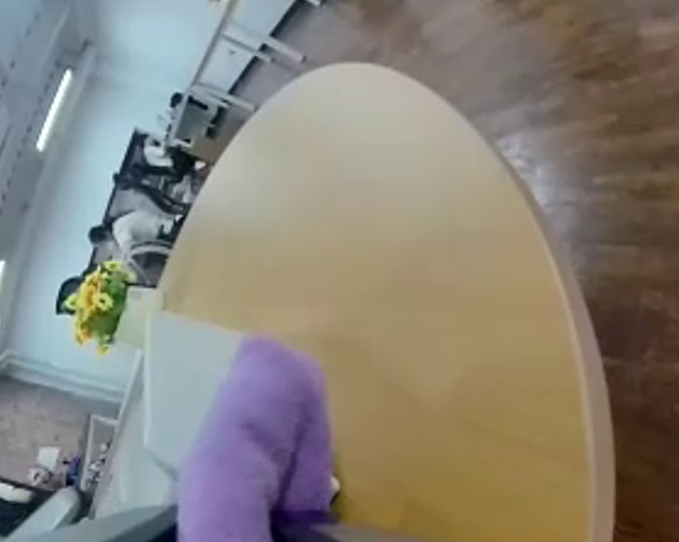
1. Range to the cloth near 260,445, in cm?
9 cm
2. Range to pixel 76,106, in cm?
406 cm
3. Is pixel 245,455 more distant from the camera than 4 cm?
yes
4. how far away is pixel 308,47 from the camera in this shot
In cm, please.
292 cm
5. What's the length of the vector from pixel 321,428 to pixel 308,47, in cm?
339 cm
